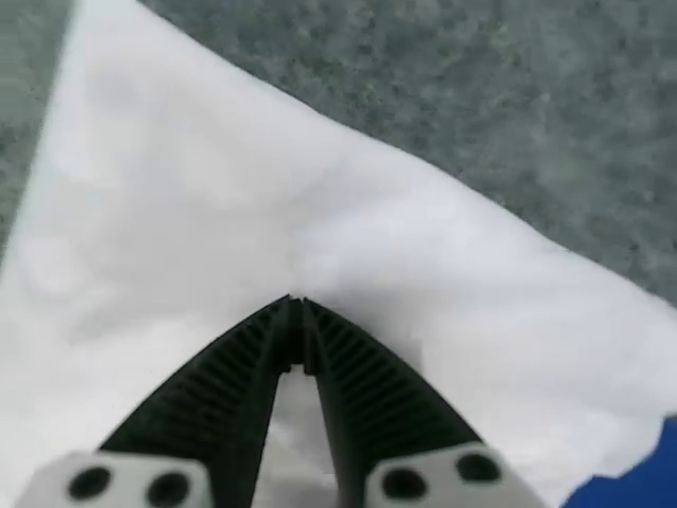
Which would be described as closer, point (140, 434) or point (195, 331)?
point (140, 434)

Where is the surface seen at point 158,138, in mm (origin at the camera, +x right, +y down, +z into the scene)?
(-45, -29, 125)

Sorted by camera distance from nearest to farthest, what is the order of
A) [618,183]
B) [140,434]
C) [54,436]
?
[140,434]
[618,183]
[54,436]

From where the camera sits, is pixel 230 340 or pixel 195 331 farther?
pixel 195 331

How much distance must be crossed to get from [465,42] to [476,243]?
2.06 inches

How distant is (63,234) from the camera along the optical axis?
13.3 centimetres

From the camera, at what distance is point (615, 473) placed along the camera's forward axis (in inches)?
6.02

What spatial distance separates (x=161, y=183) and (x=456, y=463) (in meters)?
0.10

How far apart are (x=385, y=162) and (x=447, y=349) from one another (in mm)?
59

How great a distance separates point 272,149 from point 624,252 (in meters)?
0.10

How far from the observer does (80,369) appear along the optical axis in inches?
5.89

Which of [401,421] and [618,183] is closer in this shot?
[401,421]

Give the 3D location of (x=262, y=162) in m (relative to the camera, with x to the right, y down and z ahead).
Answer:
(-0.018, -0.023, 0.126)

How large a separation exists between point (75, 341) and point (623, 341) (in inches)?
6.45

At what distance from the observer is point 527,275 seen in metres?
0.14

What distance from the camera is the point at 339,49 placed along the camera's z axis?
11.9cm

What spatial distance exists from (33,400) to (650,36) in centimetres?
20.5

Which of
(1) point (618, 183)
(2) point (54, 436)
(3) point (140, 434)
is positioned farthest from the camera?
(2) point (54, 436)

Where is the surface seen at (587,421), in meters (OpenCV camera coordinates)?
(0.079, 0.054, 0.149)

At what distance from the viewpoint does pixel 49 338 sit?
14.5 cm

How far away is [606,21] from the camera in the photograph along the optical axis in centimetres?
11.8

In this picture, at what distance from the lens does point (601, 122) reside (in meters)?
0.13

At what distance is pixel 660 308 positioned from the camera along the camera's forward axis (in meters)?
0.14
